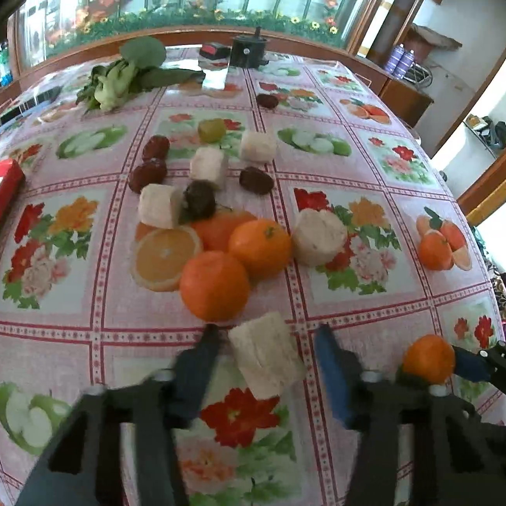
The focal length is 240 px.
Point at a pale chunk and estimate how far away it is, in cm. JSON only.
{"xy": [266, 354], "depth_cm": 10.2}
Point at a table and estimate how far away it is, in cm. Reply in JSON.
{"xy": [348, 117], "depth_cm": 27.4}
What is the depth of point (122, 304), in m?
0.118
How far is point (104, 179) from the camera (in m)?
0.150
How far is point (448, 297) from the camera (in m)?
0.172
